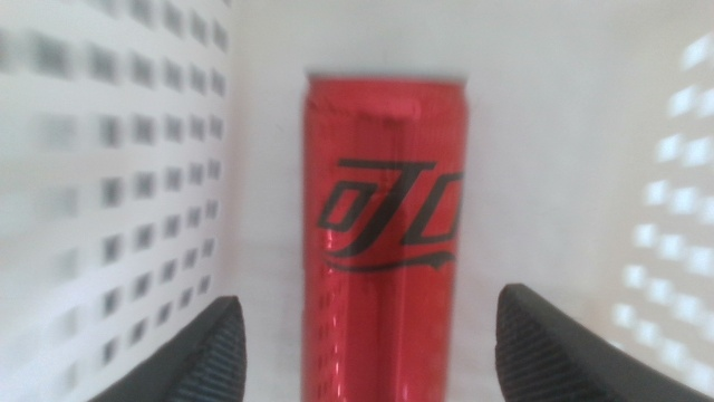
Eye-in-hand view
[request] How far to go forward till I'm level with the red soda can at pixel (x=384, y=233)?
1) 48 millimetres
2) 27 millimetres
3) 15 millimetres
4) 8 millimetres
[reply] 1)
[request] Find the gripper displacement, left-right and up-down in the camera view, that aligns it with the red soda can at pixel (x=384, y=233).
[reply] Right by 5 millimetres, then up by 3 millimetres
